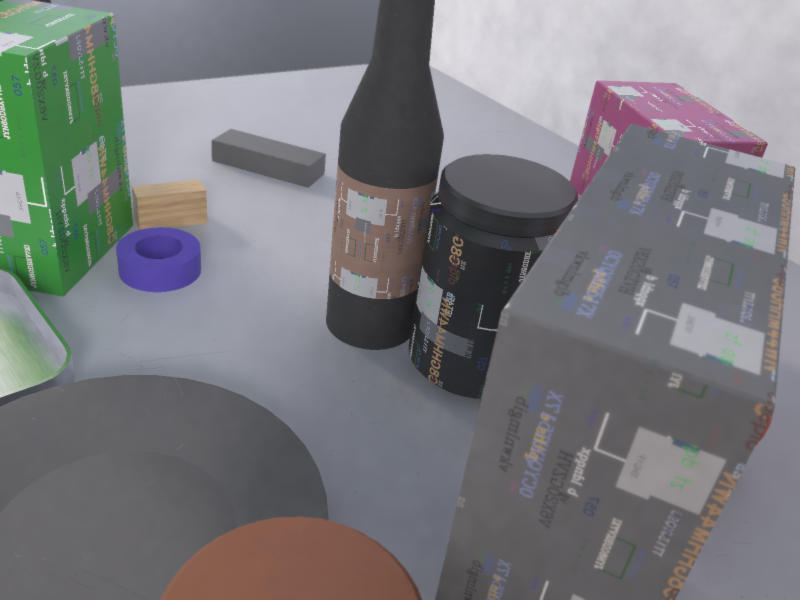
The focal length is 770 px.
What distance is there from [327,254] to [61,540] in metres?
0.296

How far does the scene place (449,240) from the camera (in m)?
0.414

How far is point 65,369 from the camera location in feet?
1.366

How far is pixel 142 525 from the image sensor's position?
357 mm

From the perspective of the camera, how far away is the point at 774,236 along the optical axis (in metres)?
0.222

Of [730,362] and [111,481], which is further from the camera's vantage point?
[111,481]

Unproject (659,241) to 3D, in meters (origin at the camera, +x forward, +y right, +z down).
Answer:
(0.211, 0.072, -0.016)

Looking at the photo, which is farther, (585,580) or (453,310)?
(453,310)

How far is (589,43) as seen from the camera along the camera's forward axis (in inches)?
31.03

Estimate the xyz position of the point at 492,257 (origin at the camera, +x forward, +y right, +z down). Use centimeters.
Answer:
(40.4, 4.9, -2.2)

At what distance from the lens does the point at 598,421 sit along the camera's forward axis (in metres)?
0.177

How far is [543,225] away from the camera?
1.310ft

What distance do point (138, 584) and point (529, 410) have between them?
22.8 centimetres

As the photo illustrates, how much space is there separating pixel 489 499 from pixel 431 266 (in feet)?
0.790

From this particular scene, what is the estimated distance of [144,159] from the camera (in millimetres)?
683

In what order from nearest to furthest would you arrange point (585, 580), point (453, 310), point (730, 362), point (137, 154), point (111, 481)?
point (730, 362) < point (585, 580) < point (111, 481) < point (453, 310) < point (137, 154)

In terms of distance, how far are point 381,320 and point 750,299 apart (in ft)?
1.008
